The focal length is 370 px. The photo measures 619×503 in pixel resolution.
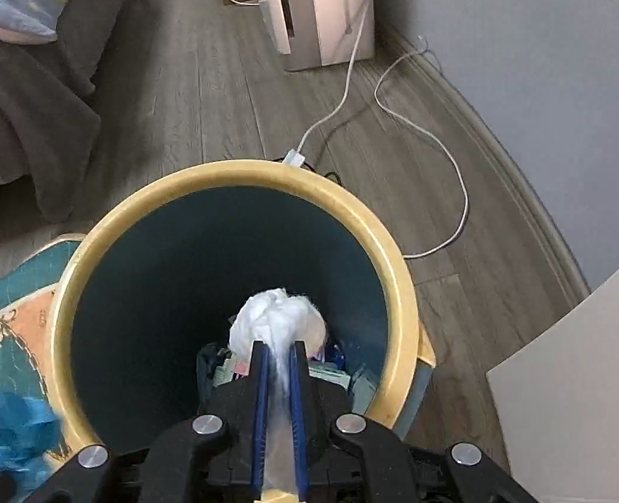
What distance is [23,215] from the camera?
66.9 cm

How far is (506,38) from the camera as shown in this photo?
0.413 metres

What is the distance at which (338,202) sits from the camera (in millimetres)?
258

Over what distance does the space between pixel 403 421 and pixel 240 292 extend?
0.835 ft

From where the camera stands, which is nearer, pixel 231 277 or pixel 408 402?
pixel 408 402

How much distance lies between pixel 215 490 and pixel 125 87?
1.115 metres

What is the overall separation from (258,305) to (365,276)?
13.2cm

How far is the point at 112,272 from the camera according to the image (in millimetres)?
265

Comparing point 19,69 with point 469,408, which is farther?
point 19,69

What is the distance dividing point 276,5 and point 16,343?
77.8 centimetres

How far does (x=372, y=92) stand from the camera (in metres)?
0.741

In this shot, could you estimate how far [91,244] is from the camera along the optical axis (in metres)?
0.249

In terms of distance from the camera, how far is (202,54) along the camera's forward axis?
93.2 centimetres

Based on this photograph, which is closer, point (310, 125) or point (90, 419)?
point (90, 419)

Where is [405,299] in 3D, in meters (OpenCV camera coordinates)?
(0.058, 0.029, 0.214)

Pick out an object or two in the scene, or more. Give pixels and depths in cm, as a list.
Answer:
- blue paper ball [13, 431]: 10.2 cm
- white tissue wad [281, 321]: 12.9 cm

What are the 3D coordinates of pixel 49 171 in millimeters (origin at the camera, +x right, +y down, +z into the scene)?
(-513, -168, 584)

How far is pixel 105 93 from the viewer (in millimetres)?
893
